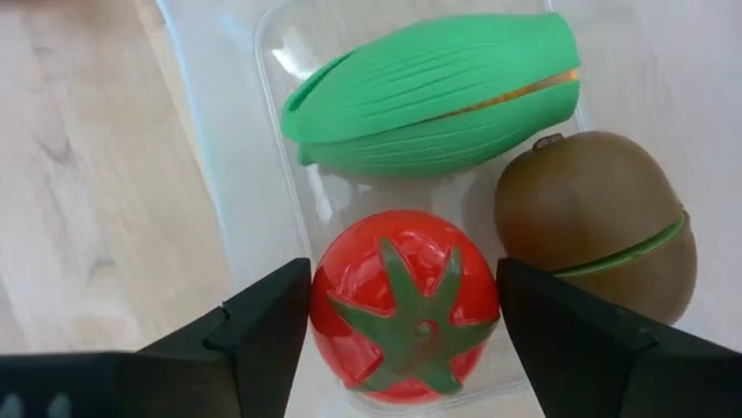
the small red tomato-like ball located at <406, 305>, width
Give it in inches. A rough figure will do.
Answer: Approximately 2 inches.
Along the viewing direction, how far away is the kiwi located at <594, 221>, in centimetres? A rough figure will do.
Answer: The kiwi located at <594, 221> sits about 10 centimetres away.
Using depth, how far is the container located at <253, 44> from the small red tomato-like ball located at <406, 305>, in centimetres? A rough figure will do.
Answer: About 12 centimetres.
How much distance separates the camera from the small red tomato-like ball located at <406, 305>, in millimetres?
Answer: That's 92 millimetres.
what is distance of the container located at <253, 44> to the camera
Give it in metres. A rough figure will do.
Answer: I'd estimate 0.15 metres.
